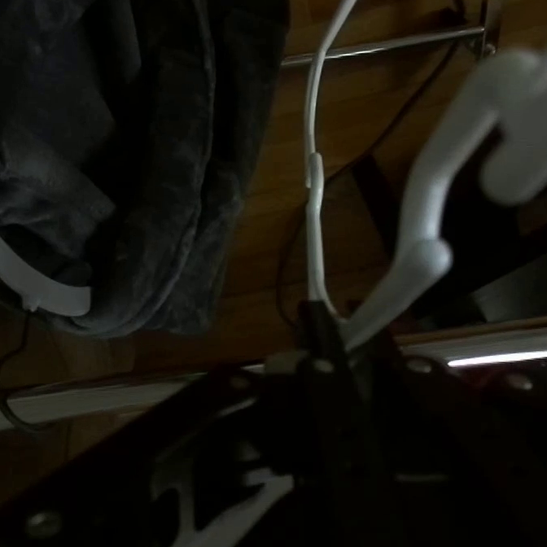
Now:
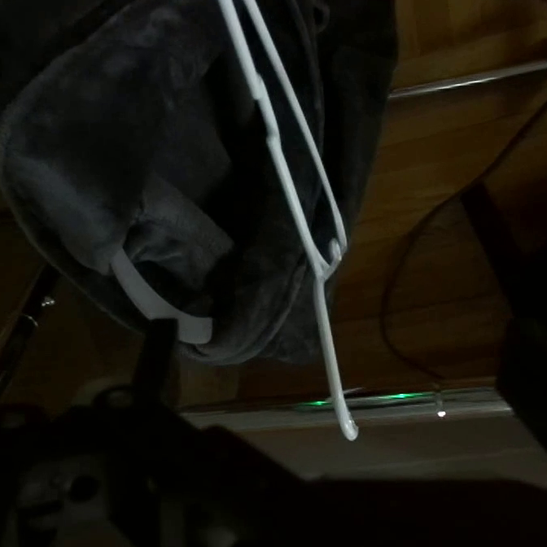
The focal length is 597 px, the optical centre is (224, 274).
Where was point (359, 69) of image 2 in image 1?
[251, 33]
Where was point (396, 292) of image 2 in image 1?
[291, 264]
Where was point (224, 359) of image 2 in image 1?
[106, 332]
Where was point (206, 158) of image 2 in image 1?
[86, 117]
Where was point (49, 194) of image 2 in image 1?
out of view
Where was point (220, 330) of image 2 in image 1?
[99, 300]
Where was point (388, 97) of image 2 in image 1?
[281, 63]
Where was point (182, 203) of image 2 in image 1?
[53, 161]
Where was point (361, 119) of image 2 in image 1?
[252, 83]
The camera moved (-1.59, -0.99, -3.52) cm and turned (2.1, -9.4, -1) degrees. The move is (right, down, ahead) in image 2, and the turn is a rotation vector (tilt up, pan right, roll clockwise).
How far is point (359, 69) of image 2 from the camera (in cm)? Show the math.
Same point in image 1: (251, 33)
Lens distortion: small
With the camera's turn undone = (251, 33) rotated by (-2.1, 9.4, 1) degrees = (354, 55)
Shift in y = 55 − 69 = -14 px
Pixels from centre = 55 − 274 = -219 px
Depth = (focal length × move down − pixels from centre × move ahead) ÷ shift = (597 × (-0.99) − (-219) × (-3.52)) ÷ (-14) = (-591.03 − 770.88) ÷ (-14) = -1361.91 ÷ (-14) = 97.3 cm
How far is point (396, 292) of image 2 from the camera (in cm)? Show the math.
Same point in image 1: (291, 264)
Lens distortion: small
With the camera's turn undone = (291, 264) rotated by (-2.1, 9.4, 1) degrees = (393, 288)
Shift in y = 288 − 292 = -4 px, too small to triangulate
Estimated depth ≈ 138.4 cm
